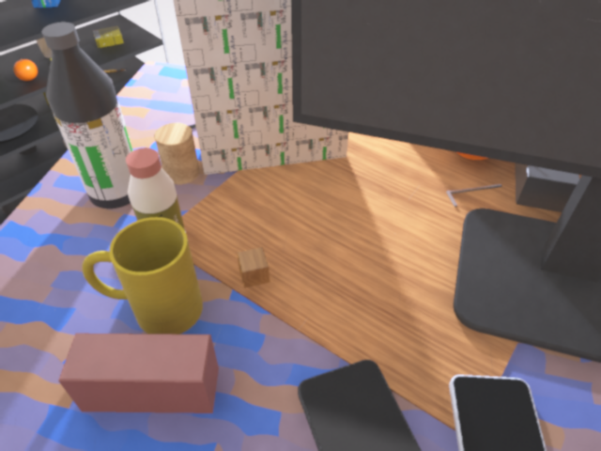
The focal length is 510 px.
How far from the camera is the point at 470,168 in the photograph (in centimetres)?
65.9

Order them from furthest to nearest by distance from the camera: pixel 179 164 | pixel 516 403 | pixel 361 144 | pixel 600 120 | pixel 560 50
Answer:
pixel 361 144
pixel 179 164
pixel 516 403
pixel 600 120
pixel 560 50

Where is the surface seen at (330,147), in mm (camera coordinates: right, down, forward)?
(38, -100, 657)

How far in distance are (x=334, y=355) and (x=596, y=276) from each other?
280 mm

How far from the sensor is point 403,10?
0.377 metres

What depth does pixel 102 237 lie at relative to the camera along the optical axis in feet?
1.905

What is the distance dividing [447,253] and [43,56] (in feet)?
4.927

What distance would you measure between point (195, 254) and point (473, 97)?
0.325 m

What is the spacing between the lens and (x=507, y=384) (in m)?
0.447

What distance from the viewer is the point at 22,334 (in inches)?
19.45

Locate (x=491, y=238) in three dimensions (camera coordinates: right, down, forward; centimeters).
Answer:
(21.2, 1.4, 56.3)

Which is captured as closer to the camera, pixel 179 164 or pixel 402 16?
pixel 402 16

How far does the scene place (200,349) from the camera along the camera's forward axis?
415 mm

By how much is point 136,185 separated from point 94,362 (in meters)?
0.165

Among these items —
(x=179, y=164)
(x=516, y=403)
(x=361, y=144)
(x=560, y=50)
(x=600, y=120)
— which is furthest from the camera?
(x=361, y=144)

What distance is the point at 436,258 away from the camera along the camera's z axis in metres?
0.555

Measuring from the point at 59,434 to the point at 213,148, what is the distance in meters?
0.347

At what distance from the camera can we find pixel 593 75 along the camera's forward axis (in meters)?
0.369

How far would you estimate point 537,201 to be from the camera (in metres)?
0.601

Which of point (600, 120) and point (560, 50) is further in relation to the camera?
point (600, 120)

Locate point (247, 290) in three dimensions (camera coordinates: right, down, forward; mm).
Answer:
(-55, 68, 526)

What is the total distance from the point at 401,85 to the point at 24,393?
424 millimetres
